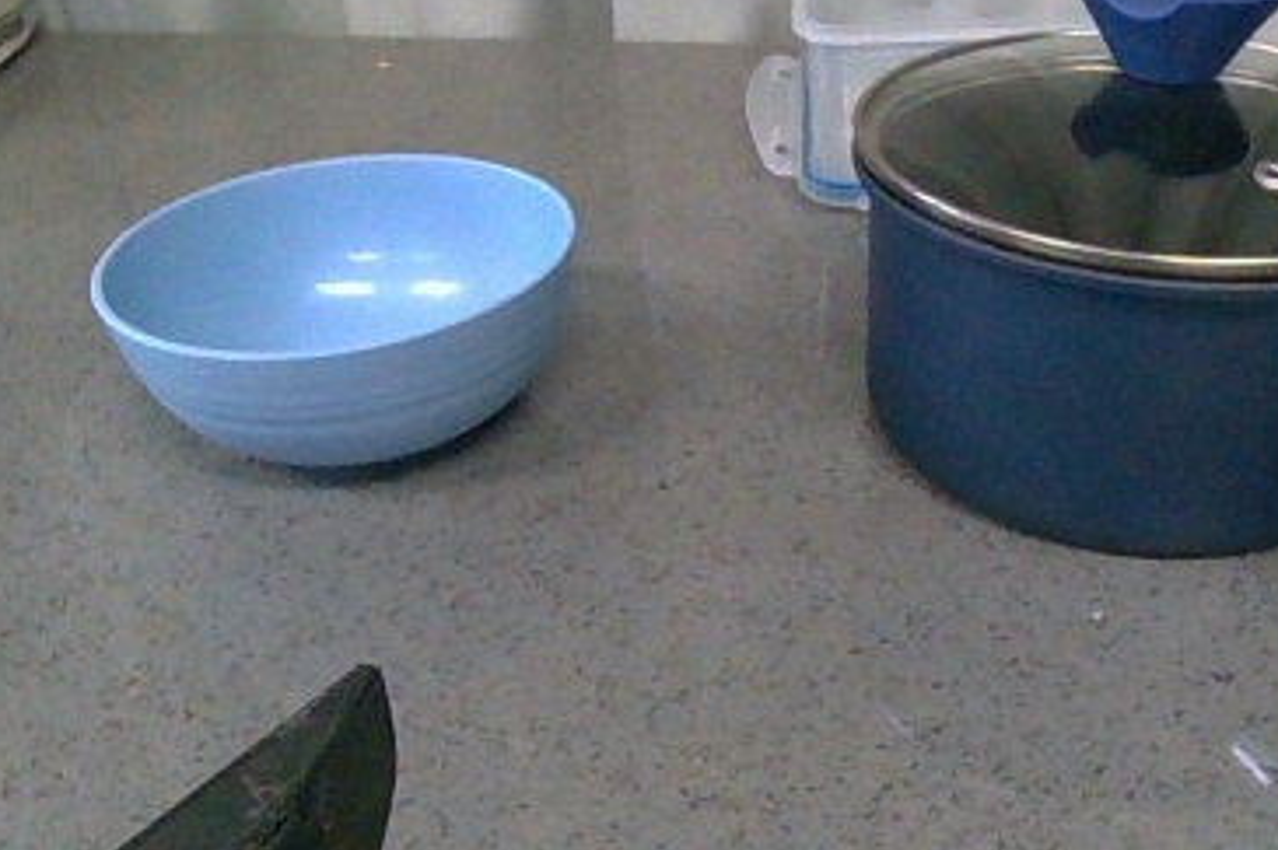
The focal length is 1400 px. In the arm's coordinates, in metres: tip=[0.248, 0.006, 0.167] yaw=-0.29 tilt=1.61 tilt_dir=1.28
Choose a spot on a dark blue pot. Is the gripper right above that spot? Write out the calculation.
Dark blue pot: pixel (1136, 400)
Spot straight below the gripper: below the picture
Offset right in the picture ≈ 0.065 m
Offset up in the picture ≈ 0.220 m
Picture right, in the arm's axes = (cos(yaw), sin(yaw)) = (cos(-0.29), sin(-0.29)) = (0.958, -0.286)
Picture up, in the arm's axes = (-sin(yaw), cos(yaw)) = (0.286, 0.958)
Move = offset right × picture right + offset up × picture up = 0.065 × (0.958, -0.286) + 0.220 × (0.286, 0.958) = (0.125, 0.192) m
Target = tip + move = (0.248, 0.006) + (0.125, 0.192) = (0.373, 0.198) m
Distance to move = √(0.125² + 0.192²) = 0.229 m
Lined up (within 0.02 m)? 0.229 ≥ 0.02, so no
